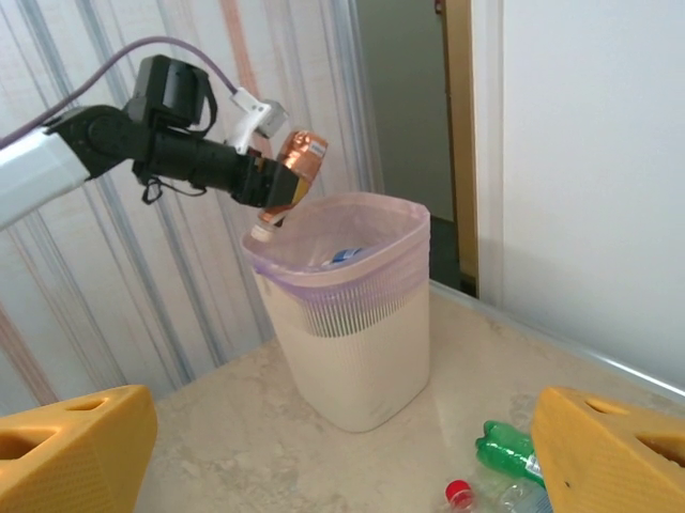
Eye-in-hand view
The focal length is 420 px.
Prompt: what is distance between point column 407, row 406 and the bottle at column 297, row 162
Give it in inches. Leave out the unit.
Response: 16.6

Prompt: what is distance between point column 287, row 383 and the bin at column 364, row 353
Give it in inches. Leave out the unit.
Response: 9.8

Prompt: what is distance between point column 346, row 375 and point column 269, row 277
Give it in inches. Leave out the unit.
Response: 7.3

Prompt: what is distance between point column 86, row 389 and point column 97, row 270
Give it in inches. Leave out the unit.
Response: 9.1

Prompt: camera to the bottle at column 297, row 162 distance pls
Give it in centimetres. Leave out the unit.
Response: 55.2

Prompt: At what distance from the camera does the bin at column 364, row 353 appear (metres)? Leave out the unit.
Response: 0.592

